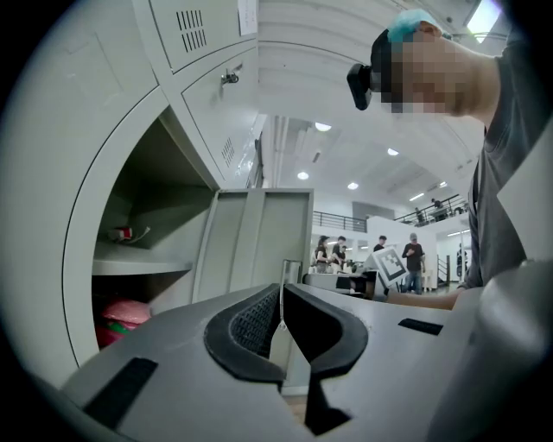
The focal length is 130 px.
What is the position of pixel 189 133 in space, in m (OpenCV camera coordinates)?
(-0.147, -0.145, 0.161)

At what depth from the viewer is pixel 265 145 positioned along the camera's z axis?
4.21m

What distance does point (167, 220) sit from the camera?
316 millimetres

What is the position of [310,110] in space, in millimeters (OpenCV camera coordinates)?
(355, -1370, 1284)

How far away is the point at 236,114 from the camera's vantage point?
29.7cm

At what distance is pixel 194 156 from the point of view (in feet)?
0.67

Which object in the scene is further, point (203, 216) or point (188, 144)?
point (203, 216)

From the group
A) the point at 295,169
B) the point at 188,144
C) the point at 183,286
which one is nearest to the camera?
the point at 188,144

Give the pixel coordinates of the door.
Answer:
[250,242]

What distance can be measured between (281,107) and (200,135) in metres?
1.69

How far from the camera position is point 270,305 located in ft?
0.30

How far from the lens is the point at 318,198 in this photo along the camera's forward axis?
6149mm

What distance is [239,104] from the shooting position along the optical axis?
0.29 meters

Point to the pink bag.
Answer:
[125, 312]

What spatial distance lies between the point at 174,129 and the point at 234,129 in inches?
8.85

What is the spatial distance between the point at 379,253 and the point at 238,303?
0.24 m

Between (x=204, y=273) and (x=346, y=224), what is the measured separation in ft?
21.68

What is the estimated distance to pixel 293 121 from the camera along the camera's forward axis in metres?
3.38

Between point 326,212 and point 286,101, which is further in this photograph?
point 326,212
